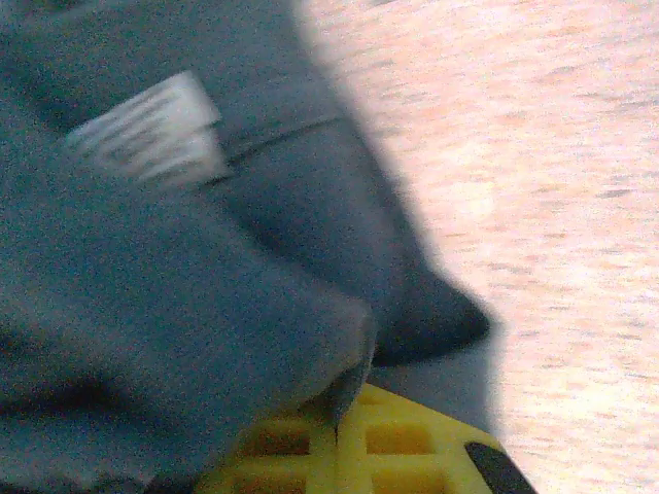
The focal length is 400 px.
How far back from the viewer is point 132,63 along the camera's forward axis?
12.7cm

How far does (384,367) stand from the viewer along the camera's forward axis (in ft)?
0.43

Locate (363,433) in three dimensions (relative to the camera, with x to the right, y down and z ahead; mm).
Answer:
(6, 31, 68)

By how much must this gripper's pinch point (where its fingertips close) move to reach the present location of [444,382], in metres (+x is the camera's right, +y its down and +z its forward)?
(0.036, 0.008, 0.039)

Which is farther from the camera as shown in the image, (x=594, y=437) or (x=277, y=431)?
(x=594, y=437)

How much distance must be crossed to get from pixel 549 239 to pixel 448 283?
0.127 ft

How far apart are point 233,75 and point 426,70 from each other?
0.210 ft

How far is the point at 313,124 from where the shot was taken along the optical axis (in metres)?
0.13

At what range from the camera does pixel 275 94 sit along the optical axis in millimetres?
127

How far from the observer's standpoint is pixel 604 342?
0.14m

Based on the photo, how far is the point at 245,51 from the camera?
129 mm

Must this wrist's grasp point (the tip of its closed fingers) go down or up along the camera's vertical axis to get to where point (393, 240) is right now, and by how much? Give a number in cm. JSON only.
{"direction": "up", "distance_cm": 3.8}

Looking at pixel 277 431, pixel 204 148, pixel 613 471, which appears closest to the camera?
pixel 277 431

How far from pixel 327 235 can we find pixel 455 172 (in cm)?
5.2

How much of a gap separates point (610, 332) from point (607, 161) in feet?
0.20

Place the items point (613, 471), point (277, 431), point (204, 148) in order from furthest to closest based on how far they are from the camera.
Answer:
point (613, 471) > point (204, 148) > point (277, 431)

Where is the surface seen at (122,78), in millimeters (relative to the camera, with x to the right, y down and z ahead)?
(-66, -54, 126)

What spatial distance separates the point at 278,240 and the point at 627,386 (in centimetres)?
13.2

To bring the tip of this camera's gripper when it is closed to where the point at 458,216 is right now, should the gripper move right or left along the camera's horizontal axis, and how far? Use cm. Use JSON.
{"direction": "right", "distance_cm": 4.2}

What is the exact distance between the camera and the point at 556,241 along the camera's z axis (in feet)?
0.45

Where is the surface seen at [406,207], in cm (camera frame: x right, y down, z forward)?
(2.5, -1.5, 13.6)

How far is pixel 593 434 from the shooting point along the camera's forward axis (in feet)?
0.46

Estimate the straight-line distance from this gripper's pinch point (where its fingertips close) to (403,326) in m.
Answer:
0.04

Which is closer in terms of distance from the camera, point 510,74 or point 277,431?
point 277,431

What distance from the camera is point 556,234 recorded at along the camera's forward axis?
0.14 metres

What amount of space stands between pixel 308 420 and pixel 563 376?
0.11 metres
